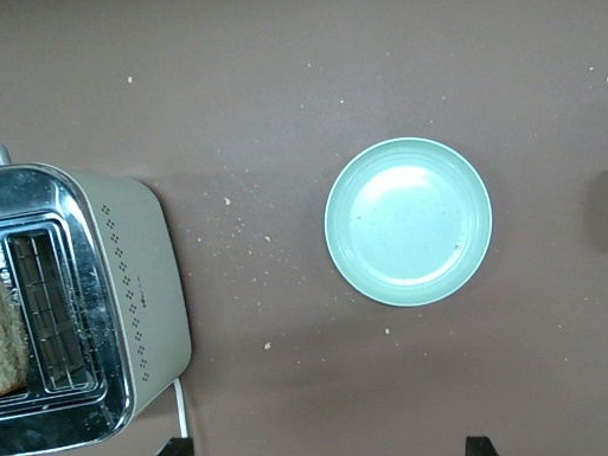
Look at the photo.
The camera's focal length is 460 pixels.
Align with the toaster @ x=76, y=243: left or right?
Left
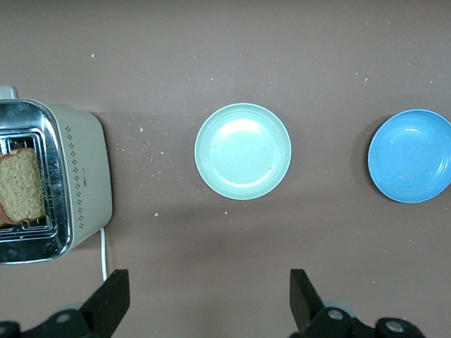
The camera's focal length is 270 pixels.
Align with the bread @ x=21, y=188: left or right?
Left
